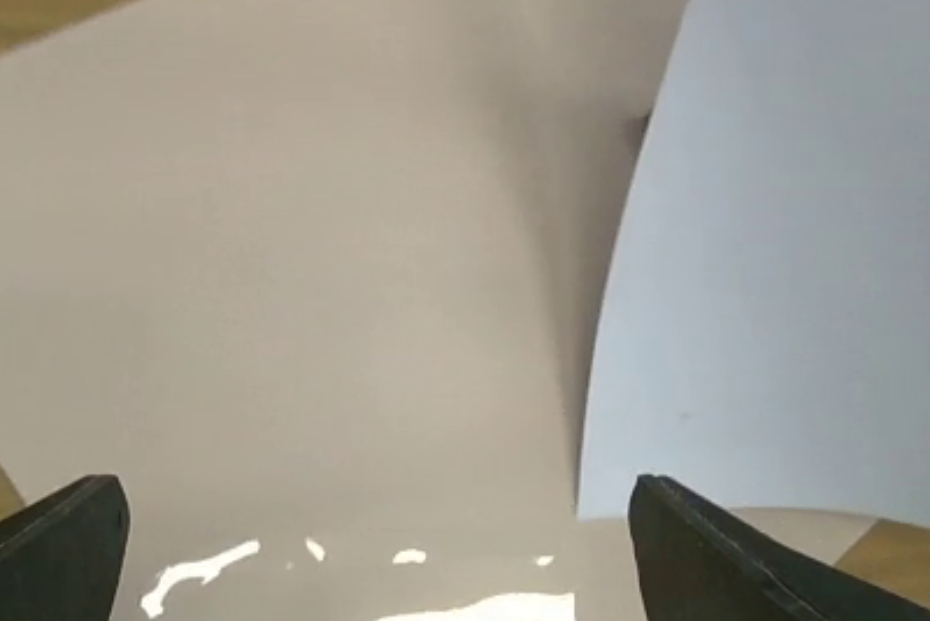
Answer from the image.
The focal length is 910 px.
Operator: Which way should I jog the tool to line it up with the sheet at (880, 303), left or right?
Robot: Pretty sure it's right.
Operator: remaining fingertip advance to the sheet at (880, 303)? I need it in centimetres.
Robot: It's 12.7 cm.
